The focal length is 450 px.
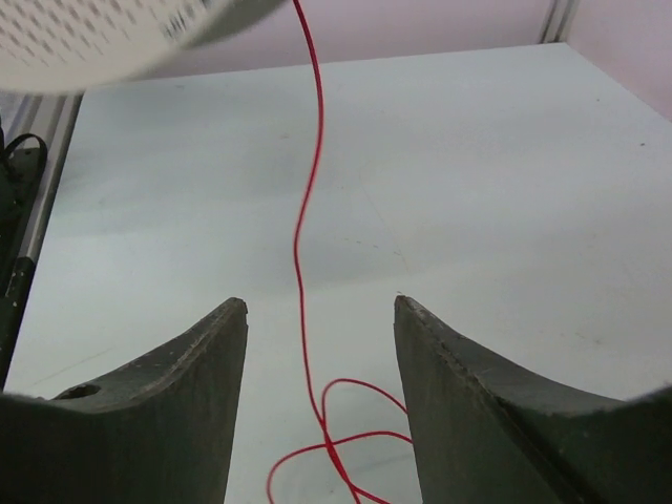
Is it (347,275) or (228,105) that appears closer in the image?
(347,275)

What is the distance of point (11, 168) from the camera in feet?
1.413

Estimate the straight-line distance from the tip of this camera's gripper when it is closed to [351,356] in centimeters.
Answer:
18.6

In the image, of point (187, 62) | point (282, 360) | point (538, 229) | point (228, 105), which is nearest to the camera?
point (282, 360)

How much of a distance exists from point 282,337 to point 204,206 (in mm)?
167

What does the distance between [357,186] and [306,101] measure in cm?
17.4

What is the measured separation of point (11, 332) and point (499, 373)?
0.369 m

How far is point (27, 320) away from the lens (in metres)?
0.336

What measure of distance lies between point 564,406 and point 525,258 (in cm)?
36.2

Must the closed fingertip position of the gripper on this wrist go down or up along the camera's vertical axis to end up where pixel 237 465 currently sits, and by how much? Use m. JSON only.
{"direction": "down", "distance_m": 0.113}

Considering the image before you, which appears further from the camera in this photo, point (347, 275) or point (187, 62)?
point (187, 62)

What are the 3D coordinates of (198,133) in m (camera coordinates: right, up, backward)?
(-0.157, 0.135, -0.510)

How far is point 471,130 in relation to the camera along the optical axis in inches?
20.81

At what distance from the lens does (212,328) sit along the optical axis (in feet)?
0.361

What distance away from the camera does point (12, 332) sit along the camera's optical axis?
1.080 ft

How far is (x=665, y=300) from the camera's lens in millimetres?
368

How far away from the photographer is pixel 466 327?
0.346 m

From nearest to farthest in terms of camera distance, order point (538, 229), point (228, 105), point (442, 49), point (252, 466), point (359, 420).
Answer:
point (252, 466) < point (359, 420) < point (538, 229) < point (228, 105) < point (442, 49)

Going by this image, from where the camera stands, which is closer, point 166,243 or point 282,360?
point 282,360

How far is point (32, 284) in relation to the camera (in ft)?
1.210

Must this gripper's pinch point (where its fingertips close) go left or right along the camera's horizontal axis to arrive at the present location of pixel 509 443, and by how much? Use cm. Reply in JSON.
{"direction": "right", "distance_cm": 2.8}

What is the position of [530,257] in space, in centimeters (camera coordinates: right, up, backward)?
(16.9, -0.5, -39.6)

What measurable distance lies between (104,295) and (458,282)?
0.287 metres

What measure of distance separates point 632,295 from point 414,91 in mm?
352

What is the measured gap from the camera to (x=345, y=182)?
459 millimetres

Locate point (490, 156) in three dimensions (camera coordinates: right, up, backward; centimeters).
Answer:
(16.8, 10.3, -49.5)

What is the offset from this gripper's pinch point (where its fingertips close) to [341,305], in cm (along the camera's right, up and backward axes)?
(1.0, -2.4, -20.7)
